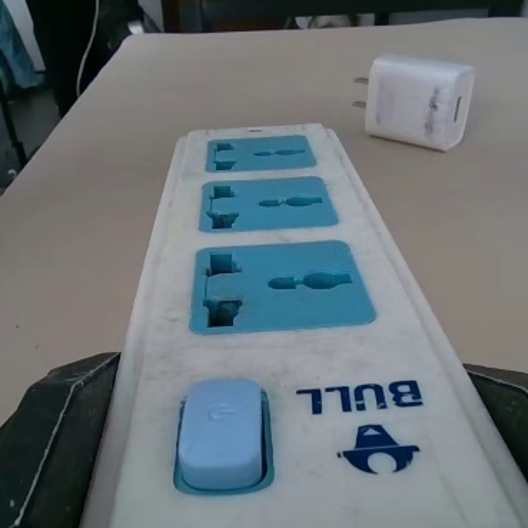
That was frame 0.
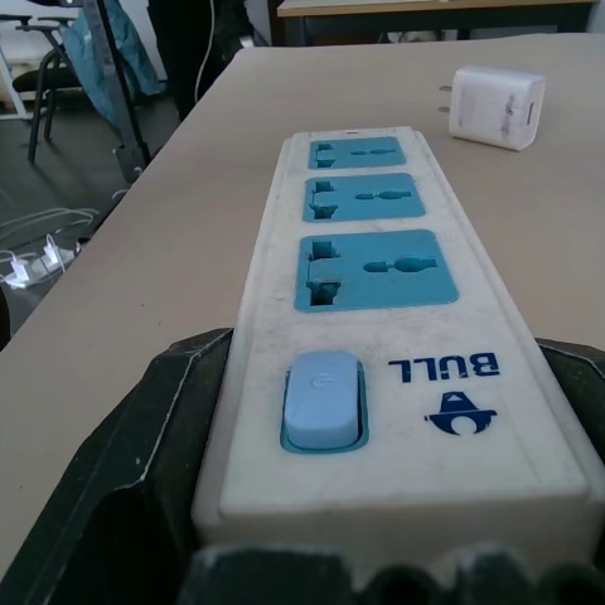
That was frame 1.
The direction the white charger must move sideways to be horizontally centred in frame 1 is left.
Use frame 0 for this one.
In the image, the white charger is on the right.
